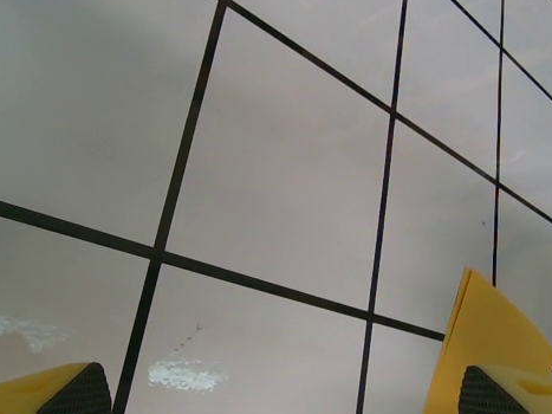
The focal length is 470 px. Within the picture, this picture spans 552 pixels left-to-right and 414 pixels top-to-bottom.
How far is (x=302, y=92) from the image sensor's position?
195 millimetres

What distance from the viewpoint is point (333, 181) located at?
198 millimetres

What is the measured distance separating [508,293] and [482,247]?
0.036 meters

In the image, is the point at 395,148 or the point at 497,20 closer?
the point at 395,148

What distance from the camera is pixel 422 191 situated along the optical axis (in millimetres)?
236

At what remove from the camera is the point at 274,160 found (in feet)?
0.592

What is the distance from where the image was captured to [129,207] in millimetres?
143

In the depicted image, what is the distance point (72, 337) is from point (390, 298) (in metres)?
0.135

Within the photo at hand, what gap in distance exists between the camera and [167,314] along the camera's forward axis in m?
0.145

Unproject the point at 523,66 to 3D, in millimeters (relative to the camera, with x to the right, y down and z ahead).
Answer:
(177, -100, 334)

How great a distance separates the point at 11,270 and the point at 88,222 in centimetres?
2.3

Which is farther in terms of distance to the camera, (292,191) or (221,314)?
(292,191)

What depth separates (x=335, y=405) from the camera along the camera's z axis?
0.590 ft

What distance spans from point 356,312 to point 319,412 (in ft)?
0.139

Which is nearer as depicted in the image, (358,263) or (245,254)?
(245,254)

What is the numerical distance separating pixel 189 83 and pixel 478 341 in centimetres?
19.6

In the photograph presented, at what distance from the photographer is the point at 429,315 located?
0.224 metres

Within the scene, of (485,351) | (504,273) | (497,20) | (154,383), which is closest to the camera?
(154,383)

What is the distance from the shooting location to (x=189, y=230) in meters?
0.154

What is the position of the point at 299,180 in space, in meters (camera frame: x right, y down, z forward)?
(0.009, -0.011, 0.187)

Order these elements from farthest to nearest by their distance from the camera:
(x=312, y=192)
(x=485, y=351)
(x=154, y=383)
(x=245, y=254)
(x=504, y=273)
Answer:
(x=504, y=273)
(x=485, y=351)
(x=312, y=192)
(x=245, y=254)
(x=154, y=383)

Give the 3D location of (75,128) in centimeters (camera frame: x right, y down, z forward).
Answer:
(-5.9, -2.3, 13.7)

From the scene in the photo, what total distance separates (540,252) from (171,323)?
264 mm
